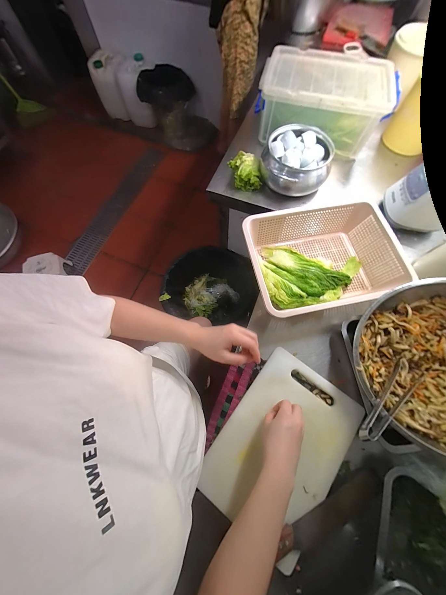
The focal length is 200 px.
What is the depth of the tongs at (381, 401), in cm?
37.0
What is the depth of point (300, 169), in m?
0.572
